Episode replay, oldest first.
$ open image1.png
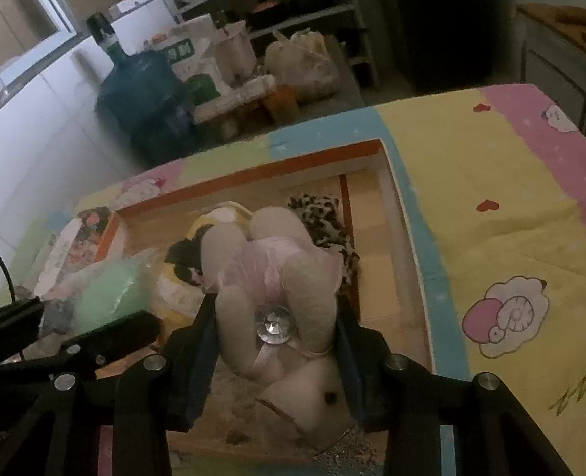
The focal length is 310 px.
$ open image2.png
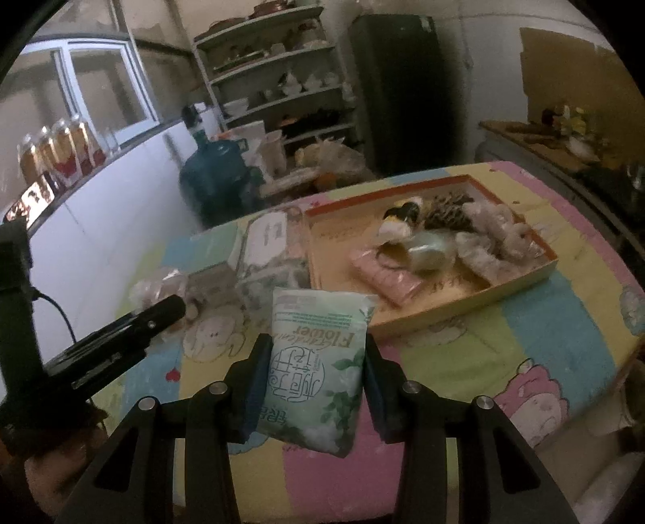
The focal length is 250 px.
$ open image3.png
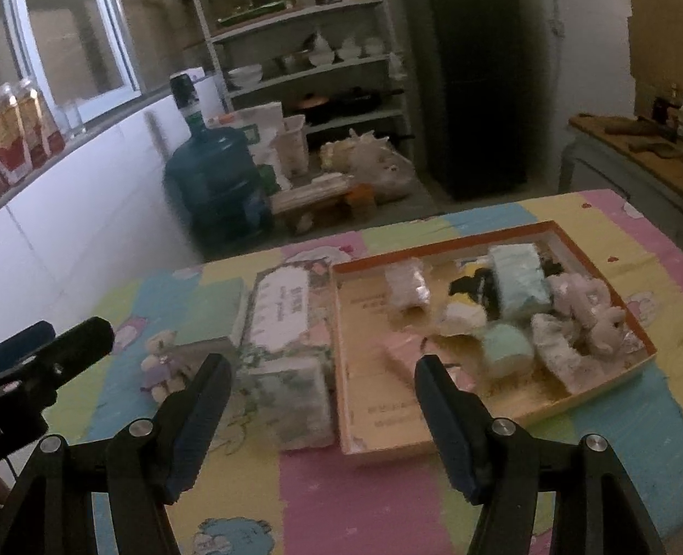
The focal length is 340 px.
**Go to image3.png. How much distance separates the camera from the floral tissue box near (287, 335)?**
approx. 28.9 centimetres

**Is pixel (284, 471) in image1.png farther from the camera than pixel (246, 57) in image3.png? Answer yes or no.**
no

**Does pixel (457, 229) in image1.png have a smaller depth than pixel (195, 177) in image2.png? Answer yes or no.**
yes

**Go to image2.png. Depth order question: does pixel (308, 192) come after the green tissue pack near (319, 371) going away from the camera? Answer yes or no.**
yes

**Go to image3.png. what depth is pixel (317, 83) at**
approx. 183.4 centimetres

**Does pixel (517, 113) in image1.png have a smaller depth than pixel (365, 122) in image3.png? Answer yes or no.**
yes

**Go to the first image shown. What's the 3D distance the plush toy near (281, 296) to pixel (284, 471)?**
approx. 12.5 centimetres

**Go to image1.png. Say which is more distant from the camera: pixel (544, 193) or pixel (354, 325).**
pixel (544, 193)

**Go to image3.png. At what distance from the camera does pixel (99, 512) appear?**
approx. 21.6 centimetres

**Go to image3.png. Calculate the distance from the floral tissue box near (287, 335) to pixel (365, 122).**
approx. 188.5 centimetres

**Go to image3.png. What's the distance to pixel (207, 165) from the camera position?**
approx. 88.4 centimetres

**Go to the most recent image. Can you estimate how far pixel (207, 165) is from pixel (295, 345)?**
approx. 79.4 centimetres

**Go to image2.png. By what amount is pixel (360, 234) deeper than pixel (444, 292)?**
approx. 9.9 centimetres

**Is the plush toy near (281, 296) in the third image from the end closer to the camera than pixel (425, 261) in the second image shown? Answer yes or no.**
yes

